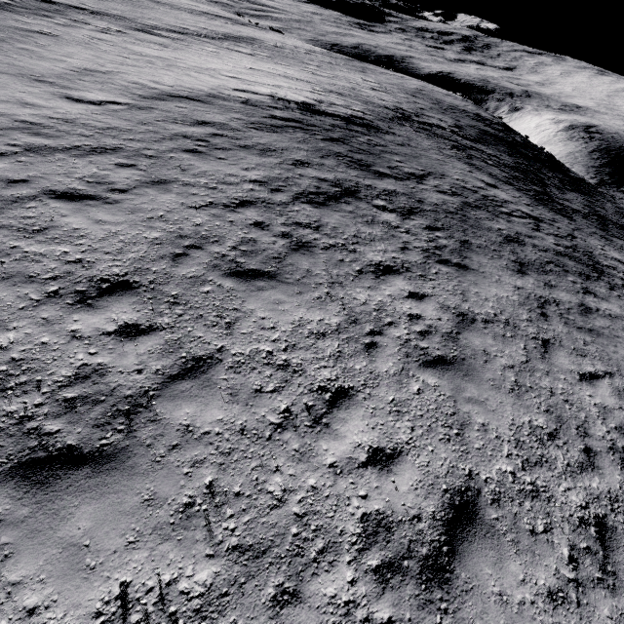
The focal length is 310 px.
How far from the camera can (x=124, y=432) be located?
3768 mm

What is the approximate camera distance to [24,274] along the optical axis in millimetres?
5047

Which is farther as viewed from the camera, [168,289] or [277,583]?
[168,289]

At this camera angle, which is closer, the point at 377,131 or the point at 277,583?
the point at 277,583

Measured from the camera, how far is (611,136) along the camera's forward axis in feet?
253

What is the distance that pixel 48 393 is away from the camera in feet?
12.7

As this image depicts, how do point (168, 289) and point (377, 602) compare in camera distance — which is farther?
point (168, 289)

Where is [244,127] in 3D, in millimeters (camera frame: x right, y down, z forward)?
(-2683, -7314, 12352)

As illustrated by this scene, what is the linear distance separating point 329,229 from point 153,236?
4.27 metres

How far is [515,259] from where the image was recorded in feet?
35.0

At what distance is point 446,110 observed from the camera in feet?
91.7

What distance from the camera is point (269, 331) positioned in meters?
5.42

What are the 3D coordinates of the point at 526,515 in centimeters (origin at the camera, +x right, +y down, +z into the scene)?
(294, 278, 427)

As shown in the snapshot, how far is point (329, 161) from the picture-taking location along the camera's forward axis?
39.5 feet

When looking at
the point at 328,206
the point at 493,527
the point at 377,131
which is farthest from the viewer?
the point at 377,131

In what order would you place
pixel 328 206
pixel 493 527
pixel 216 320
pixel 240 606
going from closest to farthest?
pixel 240 606
pixel 493 527
pixel 216 320
pixel 328 206

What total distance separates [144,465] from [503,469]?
495 centimetres

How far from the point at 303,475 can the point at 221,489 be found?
983 millimetres

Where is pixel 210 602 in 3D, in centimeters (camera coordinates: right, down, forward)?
(-96, 273, 293)

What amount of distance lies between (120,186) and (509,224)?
1424cm

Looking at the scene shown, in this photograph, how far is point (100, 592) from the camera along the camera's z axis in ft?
9.25

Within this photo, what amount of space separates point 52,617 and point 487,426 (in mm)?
5751

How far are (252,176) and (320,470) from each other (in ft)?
27.5
